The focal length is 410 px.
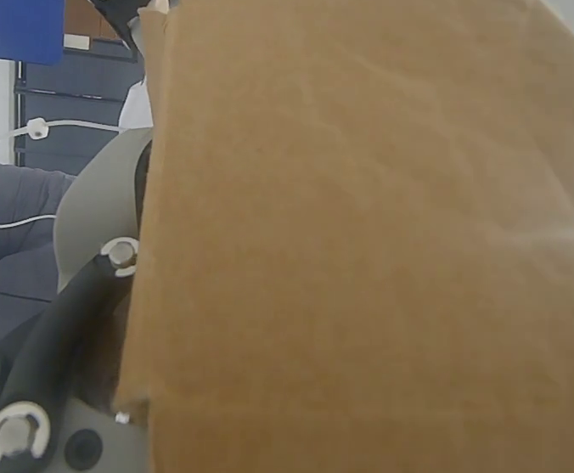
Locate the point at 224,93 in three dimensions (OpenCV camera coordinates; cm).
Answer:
(-1.2, -2.8, 7.8)

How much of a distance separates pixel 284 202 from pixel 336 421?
3.2 cm

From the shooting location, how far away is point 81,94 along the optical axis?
13.402 feet

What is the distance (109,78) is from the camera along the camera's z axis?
407.7cm

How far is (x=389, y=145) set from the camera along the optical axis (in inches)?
3.12

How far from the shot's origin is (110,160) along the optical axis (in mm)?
97

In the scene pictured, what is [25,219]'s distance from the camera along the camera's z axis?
618mm

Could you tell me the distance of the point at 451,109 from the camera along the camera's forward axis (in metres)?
0.09

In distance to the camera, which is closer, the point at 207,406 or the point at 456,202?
the point at 207,406

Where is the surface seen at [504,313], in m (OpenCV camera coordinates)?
(0.031, 0.011, 0.070)

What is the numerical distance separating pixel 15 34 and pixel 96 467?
0.66m

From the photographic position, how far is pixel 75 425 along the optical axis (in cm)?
5.9

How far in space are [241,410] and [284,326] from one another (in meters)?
0.01

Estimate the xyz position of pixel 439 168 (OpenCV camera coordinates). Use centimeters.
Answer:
(2.6, -1.2, 7.9)

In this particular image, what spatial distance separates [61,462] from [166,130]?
5.5cm

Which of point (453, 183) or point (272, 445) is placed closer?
point (272, 445)

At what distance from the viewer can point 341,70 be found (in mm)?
85

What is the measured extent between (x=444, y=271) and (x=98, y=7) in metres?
0.17

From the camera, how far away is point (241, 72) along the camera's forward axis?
81 millimetres

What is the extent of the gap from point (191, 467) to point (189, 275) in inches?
0.96
